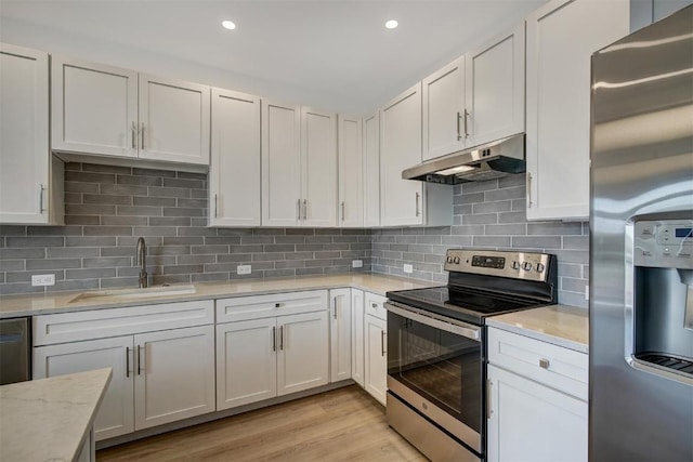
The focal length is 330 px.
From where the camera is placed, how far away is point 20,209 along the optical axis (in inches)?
78.7

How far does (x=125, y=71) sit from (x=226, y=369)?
2159 millimetres

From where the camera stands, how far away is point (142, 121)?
7.61 feet

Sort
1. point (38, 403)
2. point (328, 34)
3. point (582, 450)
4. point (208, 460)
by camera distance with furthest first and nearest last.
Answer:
point (328, 34), point (208, 460), point (582, 450), point (38, 403)

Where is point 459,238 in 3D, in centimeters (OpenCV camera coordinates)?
(87, 6, 256)

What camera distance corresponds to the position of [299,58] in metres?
2.72

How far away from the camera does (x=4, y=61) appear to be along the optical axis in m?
1.97

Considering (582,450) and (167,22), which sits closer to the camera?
(582,450)

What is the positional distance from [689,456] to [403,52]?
2702mm

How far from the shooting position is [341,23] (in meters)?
2.25

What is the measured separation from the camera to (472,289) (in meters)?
2.33

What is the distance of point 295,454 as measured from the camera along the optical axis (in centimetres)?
201

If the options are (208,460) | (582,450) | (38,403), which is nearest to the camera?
(38,403)

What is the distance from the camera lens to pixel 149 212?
2645 mm

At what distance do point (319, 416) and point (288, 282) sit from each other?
1025 mm

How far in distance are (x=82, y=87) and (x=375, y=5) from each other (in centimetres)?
194

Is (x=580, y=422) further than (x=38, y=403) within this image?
Yes

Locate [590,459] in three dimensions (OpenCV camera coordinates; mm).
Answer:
(787, 736, 1077)

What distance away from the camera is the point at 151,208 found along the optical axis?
2648 millimetres

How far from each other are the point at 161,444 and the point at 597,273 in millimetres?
2550

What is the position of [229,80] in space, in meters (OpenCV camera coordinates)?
(-1.03, -1.32, 2.94)

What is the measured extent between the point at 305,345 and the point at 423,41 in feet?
8.17
